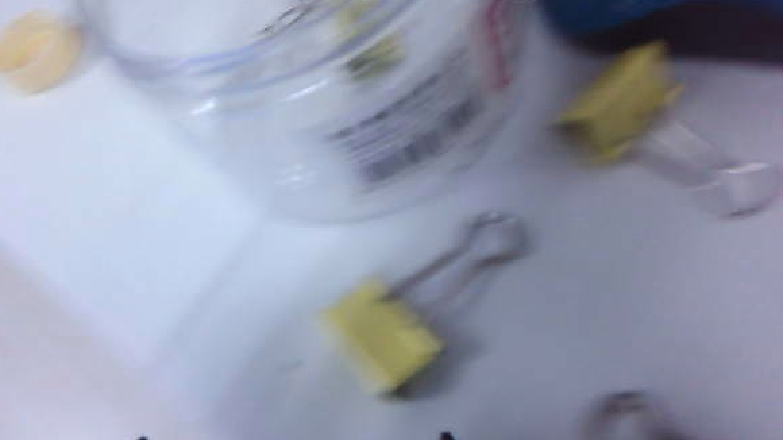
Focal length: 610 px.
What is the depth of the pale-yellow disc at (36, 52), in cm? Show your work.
Actual size ≈ 3.4 cm
Endpoints: (9, 83), (65, 21)
Size in pixels = √((65 - 9)² + (83 - 21)²) = 84 px
Depth = focal length × actual size / size in pixels = 610 × 3.4 / 84 = 24.7 cm
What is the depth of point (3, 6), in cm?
29.1
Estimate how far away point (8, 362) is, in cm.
26.4
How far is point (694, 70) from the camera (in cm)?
15.5
